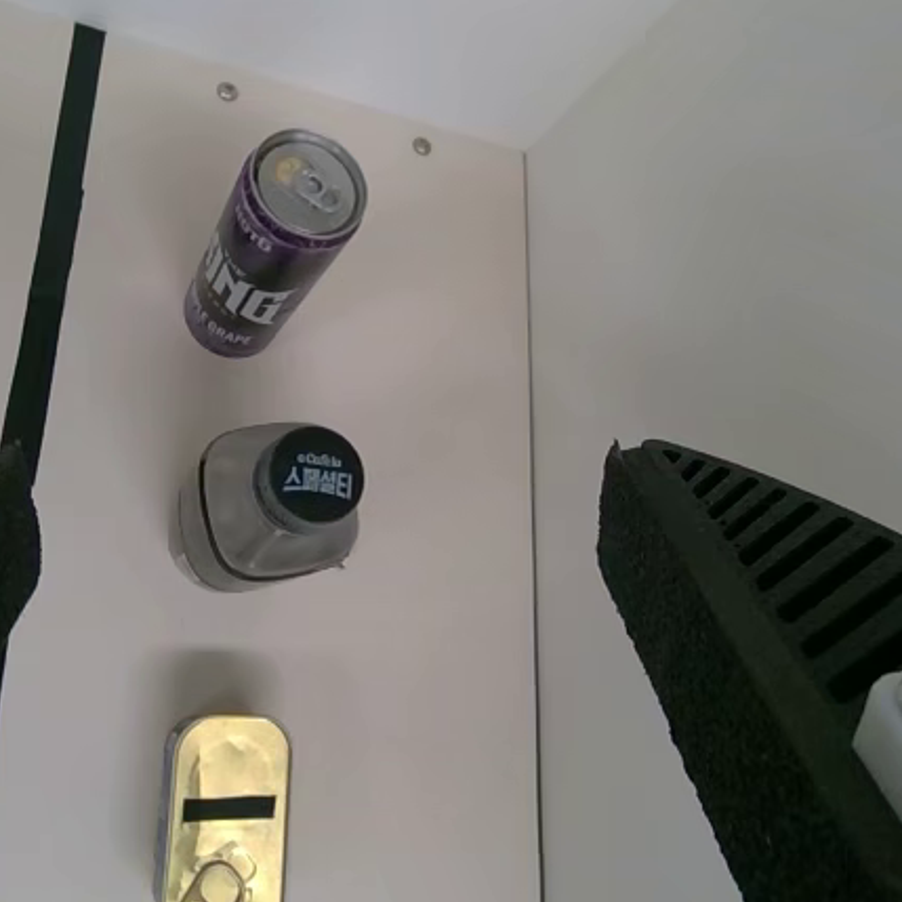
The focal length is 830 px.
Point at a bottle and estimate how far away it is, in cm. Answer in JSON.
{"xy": [272, 511], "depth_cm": 31.4}
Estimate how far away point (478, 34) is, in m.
0.516
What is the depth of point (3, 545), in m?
0.103
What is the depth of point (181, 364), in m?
0.475
